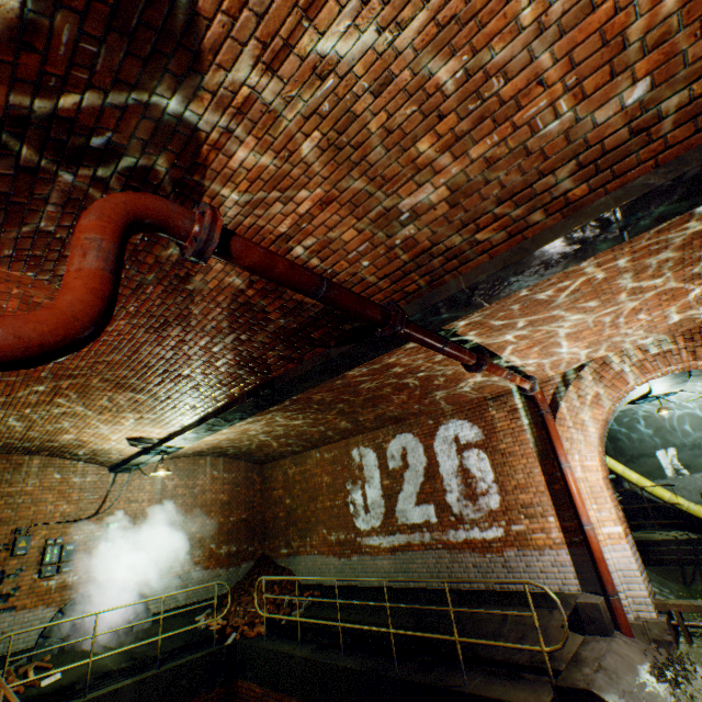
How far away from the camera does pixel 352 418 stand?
365 inches

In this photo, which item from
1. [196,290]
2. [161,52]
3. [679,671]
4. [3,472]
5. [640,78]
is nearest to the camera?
[161,52]

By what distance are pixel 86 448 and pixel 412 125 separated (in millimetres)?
9850

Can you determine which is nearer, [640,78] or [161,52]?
[161,52]

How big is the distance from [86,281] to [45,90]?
0.94 m

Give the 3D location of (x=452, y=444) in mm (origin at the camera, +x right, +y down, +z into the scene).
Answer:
(2392, 2211, 8273)

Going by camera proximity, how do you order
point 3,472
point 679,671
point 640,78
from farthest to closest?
point 3,472, point 679,671, point 640,78

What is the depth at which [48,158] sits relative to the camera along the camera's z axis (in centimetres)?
197

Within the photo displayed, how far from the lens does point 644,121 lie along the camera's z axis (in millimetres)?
2285

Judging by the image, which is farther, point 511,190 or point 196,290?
point 196,290

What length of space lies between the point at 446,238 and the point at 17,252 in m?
3.32

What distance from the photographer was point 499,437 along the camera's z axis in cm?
758

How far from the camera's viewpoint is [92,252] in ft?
5.39

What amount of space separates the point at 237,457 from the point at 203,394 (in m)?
7.52

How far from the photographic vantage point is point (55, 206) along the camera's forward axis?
2.31m

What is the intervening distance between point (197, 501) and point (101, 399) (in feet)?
21.5

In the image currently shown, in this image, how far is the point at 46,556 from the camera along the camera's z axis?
26.8 ft

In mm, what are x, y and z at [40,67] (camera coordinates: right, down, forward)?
(-1370, -1249, 1546)

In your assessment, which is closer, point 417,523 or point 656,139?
point 656,139

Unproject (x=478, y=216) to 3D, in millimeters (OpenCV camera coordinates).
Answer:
(1057, -1111, 2902)

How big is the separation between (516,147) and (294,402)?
581 centimetres

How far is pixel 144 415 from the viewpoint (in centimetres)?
662

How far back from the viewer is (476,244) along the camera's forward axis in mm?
3133
